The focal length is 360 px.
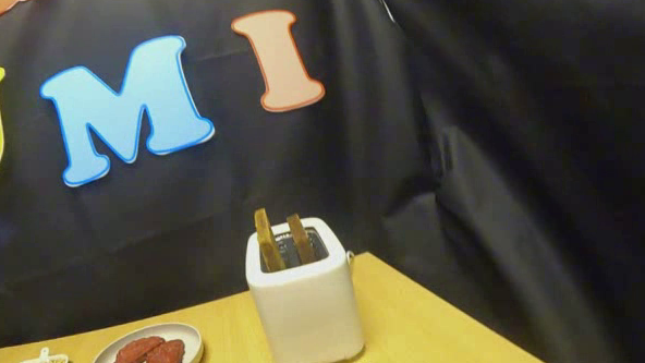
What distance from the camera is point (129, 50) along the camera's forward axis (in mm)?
716

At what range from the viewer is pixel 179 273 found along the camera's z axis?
0.750 metres

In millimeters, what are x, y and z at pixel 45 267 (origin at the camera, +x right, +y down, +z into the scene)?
(-655, 212, 615)

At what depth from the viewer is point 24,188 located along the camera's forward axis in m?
0.604

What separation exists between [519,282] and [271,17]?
0.947 m

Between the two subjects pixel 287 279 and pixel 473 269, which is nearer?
pixel 287 279

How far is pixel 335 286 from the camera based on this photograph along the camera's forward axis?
1.207 ft

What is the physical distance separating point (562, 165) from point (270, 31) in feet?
2.553

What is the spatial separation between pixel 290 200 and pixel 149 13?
0.679 metres

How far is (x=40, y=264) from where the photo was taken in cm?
61.1

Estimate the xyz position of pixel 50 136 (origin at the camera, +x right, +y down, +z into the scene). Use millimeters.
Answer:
(-626, -148, 637)

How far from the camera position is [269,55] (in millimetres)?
846

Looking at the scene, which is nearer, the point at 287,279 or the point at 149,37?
the point at 287,279

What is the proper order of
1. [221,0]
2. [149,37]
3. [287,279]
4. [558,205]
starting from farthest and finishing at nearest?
[221,0], [149,37], [558,205], [287,279]

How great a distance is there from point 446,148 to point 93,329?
1027 millimetres

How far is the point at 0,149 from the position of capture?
56.4cm

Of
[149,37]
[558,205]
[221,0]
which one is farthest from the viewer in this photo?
[221,0]

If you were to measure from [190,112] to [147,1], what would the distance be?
405 mm

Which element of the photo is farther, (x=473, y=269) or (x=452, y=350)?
(x=473, y=269)

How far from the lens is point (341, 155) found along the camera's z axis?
0.925 metres

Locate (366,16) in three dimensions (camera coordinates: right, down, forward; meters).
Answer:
(0.142, -0.535, 0.893)

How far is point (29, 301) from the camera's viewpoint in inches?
23.11

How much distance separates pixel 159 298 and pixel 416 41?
98.5 cm
